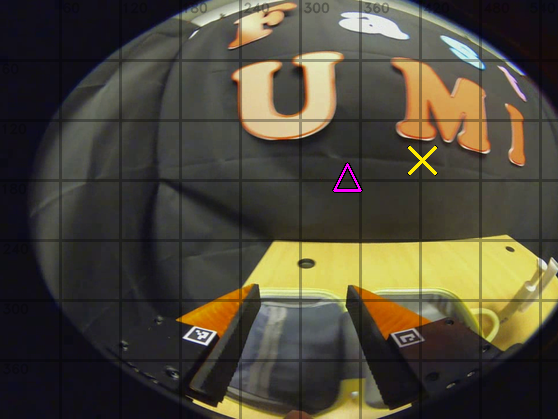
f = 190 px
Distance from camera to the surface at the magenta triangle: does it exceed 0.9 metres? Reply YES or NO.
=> NO
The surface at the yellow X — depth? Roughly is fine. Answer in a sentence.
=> It's 0.42 metres away.
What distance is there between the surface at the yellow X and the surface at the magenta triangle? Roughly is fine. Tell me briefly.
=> Best guess: 0.25 metres.
